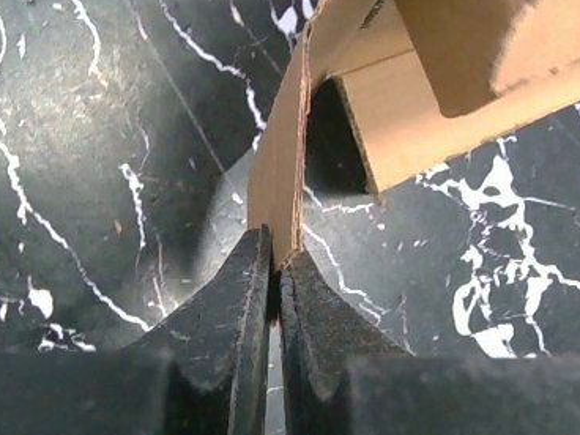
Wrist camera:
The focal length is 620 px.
Please tell me the depth of pixel <141, 164> as seen from the camera.
around 19.8cm

Please tell me the depth of pixel <388, 167> as seen from the camera.
around 22.3cm

Please tell me the depth of pixel <565, 263> as seen from the camera.
around 27.8cm

Please tell me the depth of pixel <478, 196> as seen from the camera.
around 25.6cm

Please tell me the depth of pixel <457, 263> as seen from the camera.
around 25.3cm

Please tell me the depth of pixel <356, 221> as seen from the camera.
around 23.2cm

Pixel <73, 224> — depth?
around 19.0cm

What is the distance between pixel <73, 224> and pixel <478, 196>, measured point to point?
around 15.9cm

